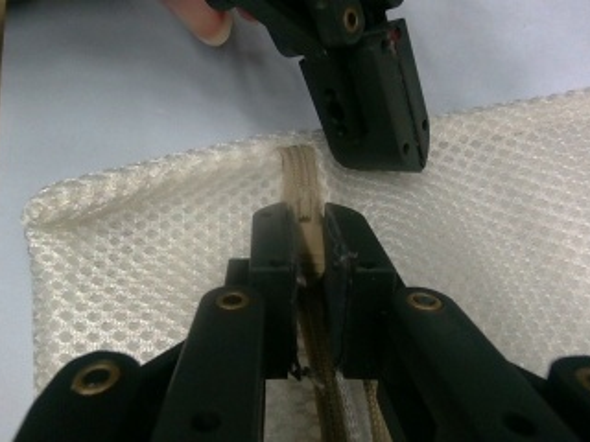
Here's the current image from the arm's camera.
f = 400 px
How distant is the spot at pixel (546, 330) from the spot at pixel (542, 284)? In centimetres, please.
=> About 1.3 centimetres.
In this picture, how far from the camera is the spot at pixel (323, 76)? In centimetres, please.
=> The camera is 9.7 centimetres from the spot at pixel (323, 76).
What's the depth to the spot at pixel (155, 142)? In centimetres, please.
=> Estimated at 13.3 centimetres.
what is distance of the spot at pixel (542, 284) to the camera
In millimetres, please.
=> Estimated at 117 millimetres.
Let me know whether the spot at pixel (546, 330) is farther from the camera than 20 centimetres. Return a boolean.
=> False
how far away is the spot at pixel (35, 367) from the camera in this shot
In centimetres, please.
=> 10.0 centimetres from the camera.
